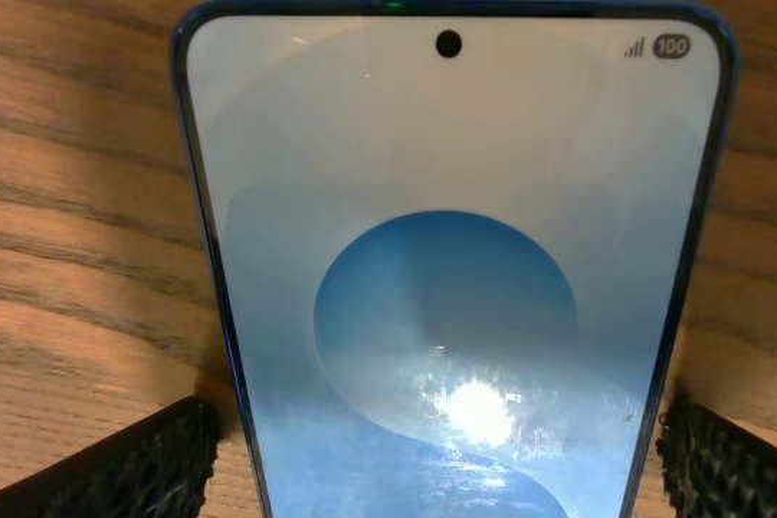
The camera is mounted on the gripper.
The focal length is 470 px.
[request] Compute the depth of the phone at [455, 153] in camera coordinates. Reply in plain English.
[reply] The camera is separated from the phone by 6.9 centimeters.
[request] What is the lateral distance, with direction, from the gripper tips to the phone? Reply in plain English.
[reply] Lining my fingers up with the phone takes a sideways move of 0.3 centimeters to the right.
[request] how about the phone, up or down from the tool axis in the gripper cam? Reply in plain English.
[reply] In the wrist camera frame, the gripper points at the phone by going up.
